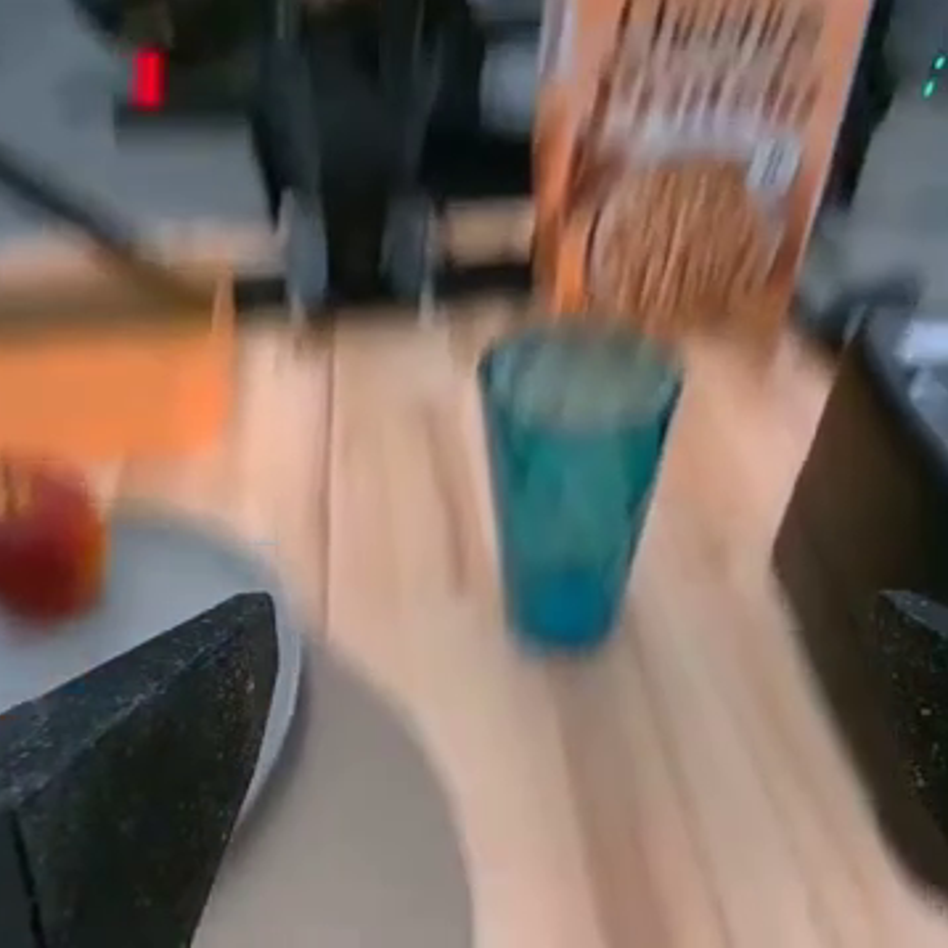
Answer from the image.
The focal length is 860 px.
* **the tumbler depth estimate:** 379 mm.
